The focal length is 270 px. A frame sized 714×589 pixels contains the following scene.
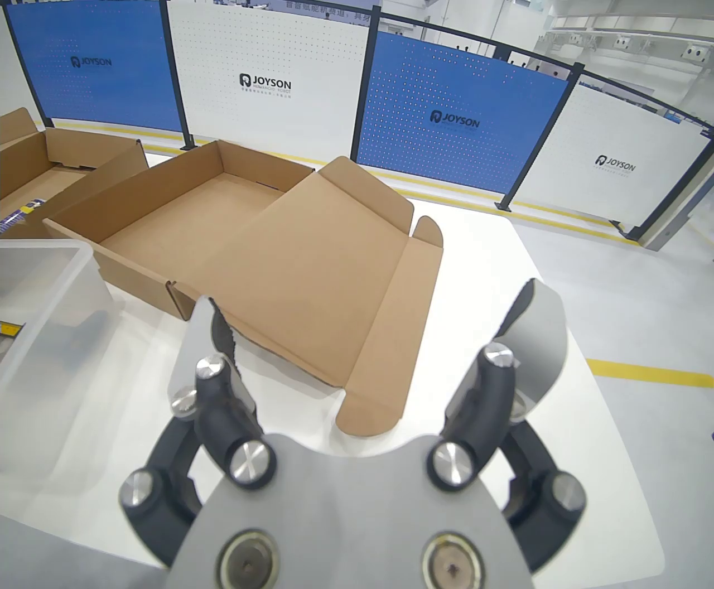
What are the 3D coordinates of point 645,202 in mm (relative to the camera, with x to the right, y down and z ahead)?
(2696, -761, 2293)

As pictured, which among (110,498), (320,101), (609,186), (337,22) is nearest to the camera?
(110,498)

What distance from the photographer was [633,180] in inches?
85.58

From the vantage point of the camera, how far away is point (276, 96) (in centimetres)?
206.9

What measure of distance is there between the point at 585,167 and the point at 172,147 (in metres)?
3.622

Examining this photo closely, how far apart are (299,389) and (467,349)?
0.214 m

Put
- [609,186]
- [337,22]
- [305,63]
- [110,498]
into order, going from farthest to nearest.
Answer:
[609,186], [305,63], [337,22], [110,498]

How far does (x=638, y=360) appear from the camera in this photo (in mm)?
1412

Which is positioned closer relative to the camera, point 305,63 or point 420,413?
point 420,413

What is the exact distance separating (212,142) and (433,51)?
79.55 inches

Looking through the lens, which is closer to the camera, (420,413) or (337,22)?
(420,413)

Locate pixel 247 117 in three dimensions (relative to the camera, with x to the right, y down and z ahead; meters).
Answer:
(-0.907, -1.403, 2.196)

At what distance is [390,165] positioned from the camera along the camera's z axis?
7.874 feet

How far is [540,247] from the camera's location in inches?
81.63

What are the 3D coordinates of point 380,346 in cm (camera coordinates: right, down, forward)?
(3.0, 7.5, 32.2)

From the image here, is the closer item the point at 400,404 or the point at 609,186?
the point at 400,404

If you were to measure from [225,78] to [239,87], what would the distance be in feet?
0.396

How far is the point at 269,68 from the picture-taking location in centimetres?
193.2

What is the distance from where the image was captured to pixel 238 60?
1908mm

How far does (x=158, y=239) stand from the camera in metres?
0.385

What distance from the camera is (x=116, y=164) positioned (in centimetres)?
41.6

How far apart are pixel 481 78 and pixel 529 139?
2.068ft

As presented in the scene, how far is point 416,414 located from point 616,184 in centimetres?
314.7
